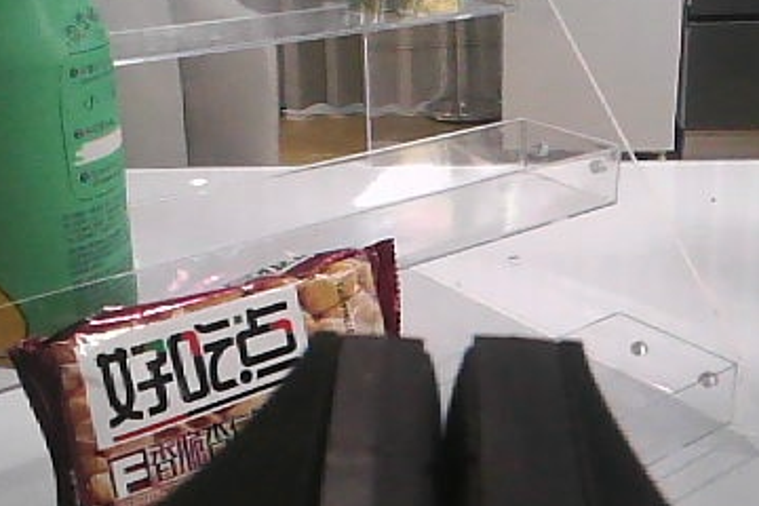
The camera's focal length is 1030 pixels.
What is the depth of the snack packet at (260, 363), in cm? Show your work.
True span ≈ 14.1 cm
Endpoints: (49, 447), (396, 310)
Span in the image = √((396 − 49)² + (447 − 310)²) = 373 px
Depth = focal length × true span ÷ span in the image = 1030 × 14.1 ÷ 373 = 38.9 cm
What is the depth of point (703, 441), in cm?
48.4
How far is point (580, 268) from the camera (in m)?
0.690
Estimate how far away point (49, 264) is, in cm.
36.8
